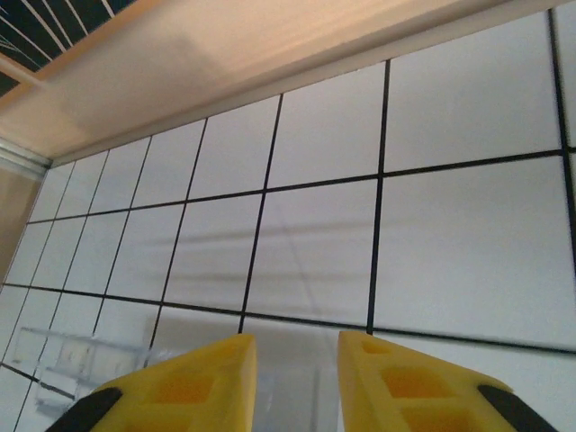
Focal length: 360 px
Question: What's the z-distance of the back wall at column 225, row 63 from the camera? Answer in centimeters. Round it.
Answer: 34 centimeters

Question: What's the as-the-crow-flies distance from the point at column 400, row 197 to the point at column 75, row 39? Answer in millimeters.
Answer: 357 millimeters

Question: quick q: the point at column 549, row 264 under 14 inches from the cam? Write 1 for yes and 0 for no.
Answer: 1

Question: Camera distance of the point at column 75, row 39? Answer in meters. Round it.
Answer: 0.36 meters

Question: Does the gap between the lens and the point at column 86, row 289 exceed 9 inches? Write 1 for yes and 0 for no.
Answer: 1

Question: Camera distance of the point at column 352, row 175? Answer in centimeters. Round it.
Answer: 25 centimeters

